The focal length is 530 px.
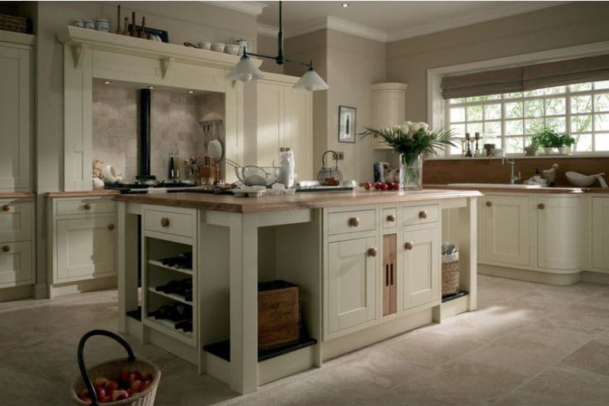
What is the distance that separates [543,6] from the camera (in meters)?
5.62

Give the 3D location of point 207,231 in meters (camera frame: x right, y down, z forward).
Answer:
(-0.49, 0.15, 2.66)

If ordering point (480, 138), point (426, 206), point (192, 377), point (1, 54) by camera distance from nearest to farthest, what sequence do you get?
point (192, 377) → point (426, 206) → point (1, 54) → point (480, 138)

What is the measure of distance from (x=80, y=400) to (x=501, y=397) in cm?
177

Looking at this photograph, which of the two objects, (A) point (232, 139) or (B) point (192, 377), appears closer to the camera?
(B) point (192, 377)

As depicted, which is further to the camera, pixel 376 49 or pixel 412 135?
pixel 376 49

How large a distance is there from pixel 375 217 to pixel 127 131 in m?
3.21

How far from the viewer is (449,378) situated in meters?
2.60

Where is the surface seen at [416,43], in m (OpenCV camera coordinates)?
(1.43, -2.06, 6.82)

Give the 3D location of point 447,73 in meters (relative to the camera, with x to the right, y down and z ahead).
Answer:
(1.78, -1.61, 6.61)

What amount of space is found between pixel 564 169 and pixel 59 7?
5.03 meters

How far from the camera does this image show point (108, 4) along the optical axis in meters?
4.71

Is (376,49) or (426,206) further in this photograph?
(376,49)

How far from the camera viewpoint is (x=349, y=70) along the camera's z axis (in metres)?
6.73

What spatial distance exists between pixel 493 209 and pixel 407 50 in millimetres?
2732

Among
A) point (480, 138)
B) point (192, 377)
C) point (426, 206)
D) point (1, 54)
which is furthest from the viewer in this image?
point (480, 138)

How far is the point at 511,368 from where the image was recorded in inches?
108

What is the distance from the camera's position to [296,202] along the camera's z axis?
2570 mm

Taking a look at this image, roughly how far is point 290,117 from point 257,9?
126 cm

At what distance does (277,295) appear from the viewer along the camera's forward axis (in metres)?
2.62

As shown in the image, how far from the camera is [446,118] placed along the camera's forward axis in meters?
6.85

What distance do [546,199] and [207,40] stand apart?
11.9ft

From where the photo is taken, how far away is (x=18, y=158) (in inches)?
168
